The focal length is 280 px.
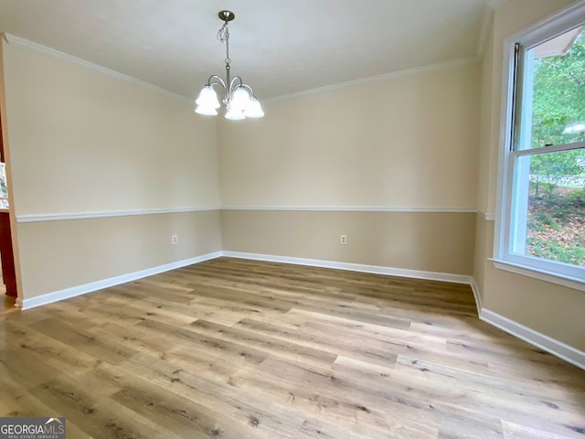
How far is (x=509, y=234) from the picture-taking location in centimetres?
219

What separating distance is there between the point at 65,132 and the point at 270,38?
2331 mm

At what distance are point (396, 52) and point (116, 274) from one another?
409 centimetres

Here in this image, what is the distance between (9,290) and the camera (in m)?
3.10

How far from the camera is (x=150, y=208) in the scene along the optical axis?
388cm

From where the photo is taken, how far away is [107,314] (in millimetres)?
2611

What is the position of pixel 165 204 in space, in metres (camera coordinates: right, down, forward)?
(-1.82, -0.22, 4.09)

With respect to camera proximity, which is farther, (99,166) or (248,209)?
(248,209)

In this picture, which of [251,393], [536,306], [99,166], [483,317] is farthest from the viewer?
[99,166]

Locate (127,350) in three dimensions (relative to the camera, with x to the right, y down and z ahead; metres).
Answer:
(-1.15, 0.92, 1.99)

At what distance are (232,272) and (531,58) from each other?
3734mm

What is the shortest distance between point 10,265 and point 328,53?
4.03 metres

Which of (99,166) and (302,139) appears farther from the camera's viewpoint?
(302,139)

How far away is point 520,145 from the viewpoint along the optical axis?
83.7 inches

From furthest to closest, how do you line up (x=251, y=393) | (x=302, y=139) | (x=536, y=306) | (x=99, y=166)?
(x=302, y=139)
(x=99, y=166)
(x=536, y=306)
(x=251, y=393)

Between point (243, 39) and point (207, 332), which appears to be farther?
point (243, 39)

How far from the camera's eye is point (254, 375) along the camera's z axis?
170 centimetres

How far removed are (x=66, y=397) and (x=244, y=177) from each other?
3598 mm

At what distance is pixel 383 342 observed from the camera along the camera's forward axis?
2.05 m

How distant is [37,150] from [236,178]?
8.29ft

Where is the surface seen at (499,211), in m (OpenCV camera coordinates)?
(1.60, -0.06, 2.20)

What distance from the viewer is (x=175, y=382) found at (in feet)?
5.39

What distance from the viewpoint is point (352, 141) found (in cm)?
381
